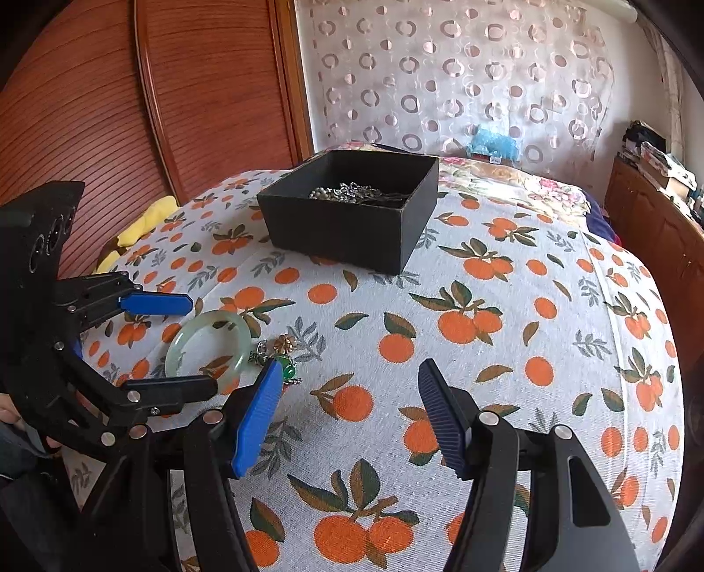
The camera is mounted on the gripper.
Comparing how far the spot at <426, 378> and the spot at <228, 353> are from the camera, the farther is the spot at <228, 353>.
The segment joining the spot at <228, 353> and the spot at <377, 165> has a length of 9.2 inches.
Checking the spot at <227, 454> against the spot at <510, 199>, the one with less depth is the spot at <227, 454>.
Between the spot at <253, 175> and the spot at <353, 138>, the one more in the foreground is the spot at <253, 175>.
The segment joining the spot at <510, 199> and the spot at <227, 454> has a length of 44.8 inches.
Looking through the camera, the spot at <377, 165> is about 10.5 inches away.
